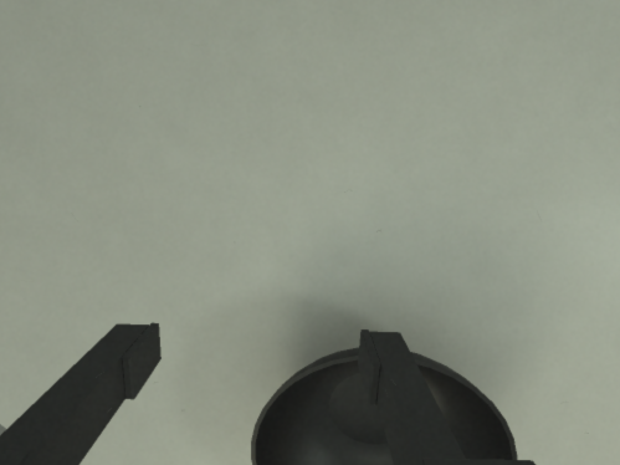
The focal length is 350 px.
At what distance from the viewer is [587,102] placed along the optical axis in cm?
20.2

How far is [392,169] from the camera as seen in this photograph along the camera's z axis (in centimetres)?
22.5

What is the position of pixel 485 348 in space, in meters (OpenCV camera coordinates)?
(0.127, 0.084, 0.255)

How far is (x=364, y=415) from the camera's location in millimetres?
278

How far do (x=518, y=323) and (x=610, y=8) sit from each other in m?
0.19

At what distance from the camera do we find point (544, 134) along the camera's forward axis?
0.21m

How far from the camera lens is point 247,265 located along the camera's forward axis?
255 millimetres

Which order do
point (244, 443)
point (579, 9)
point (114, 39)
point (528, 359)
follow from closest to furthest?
point (579, 9)
point (114, 39)
point (528, 359)
point (244, 443)

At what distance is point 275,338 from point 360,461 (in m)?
0.13

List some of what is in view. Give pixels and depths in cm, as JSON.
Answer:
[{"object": "bowl", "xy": [353, 430], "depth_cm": 28.4}]

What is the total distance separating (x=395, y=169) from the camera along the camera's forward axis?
225mm

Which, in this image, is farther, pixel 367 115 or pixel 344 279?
pixel 344 279

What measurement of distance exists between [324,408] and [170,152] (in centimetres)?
22.4

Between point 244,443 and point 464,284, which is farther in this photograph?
point 244,443

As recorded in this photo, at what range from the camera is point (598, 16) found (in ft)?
0.62

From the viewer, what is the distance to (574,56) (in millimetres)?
196

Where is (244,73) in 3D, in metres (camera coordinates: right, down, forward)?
(-0.041, -0.098, 0.218)

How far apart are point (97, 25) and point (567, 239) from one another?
32.5cm
